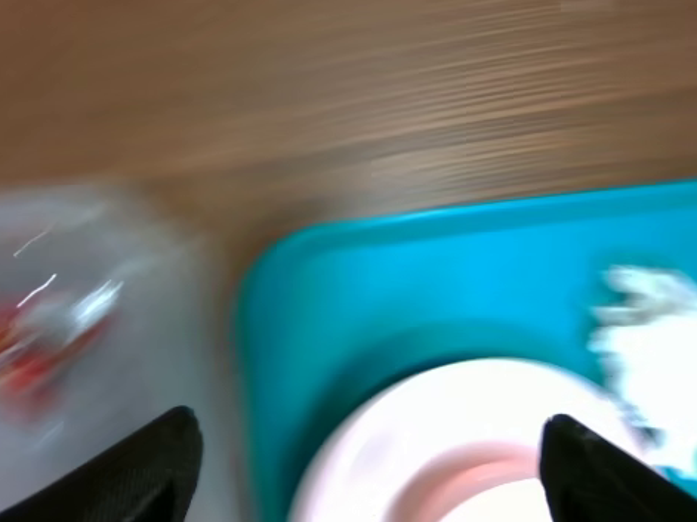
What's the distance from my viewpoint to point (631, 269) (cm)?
25.5
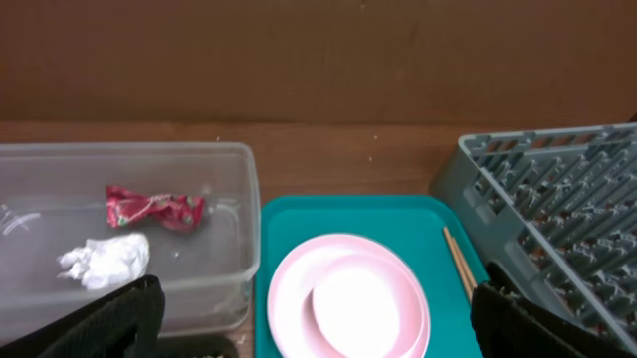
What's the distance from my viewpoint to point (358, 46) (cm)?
53.0
